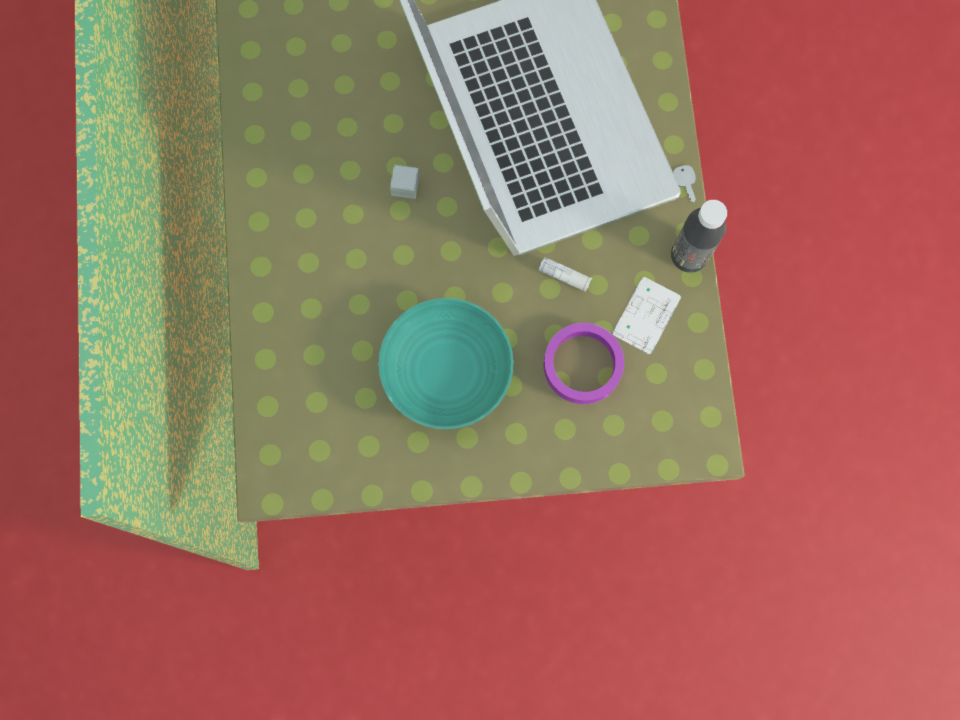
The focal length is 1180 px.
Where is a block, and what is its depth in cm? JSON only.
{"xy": [404, 181], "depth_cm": 148.3}
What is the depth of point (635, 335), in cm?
147.1
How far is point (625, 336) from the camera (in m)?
1.47
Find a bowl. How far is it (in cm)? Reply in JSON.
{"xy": [446, 363], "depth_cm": 145.7}
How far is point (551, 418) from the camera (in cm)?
144.7
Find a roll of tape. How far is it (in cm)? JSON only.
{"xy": [594, 334], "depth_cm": 145.3}
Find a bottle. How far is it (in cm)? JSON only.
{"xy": [699, 236], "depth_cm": 137.9}
